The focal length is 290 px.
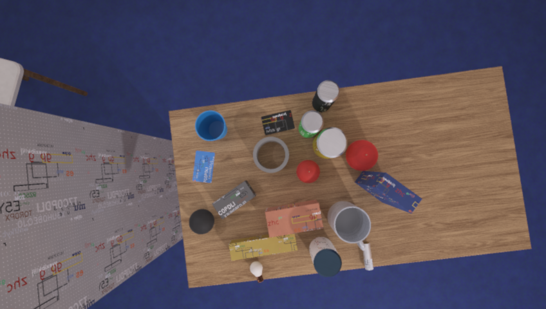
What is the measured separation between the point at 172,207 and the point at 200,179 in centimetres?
72.3

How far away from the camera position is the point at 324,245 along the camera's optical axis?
706 millimetres

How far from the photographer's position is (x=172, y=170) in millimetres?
1506

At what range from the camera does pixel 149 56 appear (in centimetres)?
175.0

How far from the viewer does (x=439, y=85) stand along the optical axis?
800 millimetres

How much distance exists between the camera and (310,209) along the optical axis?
0.732m

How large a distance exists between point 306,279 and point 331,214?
1.077 m

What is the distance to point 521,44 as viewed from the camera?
1671 mm

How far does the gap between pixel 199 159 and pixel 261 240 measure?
279 millimetres

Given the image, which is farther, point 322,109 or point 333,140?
point 322,109

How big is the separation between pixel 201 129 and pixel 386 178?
47.2cm

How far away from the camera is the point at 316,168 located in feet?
2.468

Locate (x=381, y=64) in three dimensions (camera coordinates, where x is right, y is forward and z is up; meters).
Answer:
(0.635, 1.696, 0.530)

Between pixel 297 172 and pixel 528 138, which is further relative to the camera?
pixel 528 138

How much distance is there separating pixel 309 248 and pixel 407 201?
0.299 m

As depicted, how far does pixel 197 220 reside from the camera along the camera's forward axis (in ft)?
2.445

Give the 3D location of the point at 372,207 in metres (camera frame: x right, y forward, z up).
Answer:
(0.273, 0.794, -0.146)

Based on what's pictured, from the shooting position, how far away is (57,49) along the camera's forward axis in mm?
1773

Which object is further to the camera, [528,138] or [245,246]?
[528,138]

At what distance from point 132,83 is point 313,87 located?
1.087 meters

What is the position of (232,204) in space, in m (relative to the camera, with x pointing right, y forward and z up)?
(-0.109, 0.770, -0.133)
